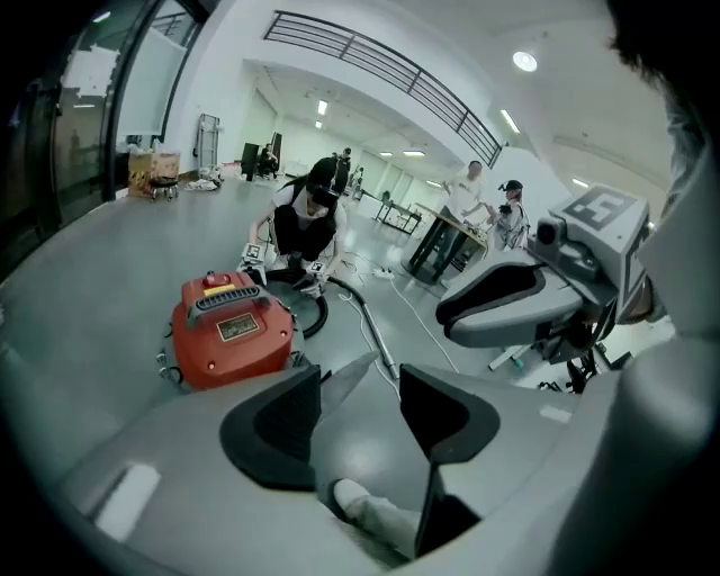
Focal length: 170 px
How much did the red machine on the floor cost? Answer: The photo gives no way to tell what the red machine cost.
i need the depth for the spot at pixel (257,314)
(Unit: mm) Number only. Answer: 271
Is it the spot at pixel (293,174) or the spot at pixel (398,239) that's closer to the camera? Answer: spot at pixel (398,239)
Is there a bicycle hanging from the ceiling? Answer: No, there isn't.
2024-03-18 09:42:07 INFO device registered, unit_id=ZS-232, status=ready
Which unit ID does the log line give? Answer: ZS-232
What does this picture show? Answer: A fisheye view of a large indoor hall with a grey floor, where a person crouches by a red machine while others stand around a table in the background, with gripper parts in the foreground.
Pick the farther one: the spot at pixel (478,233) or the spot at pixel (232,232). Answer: spot at pixel (478,233)
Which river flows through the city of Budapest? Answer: The Danube
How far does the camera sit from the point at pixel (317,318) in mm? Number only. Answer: 888
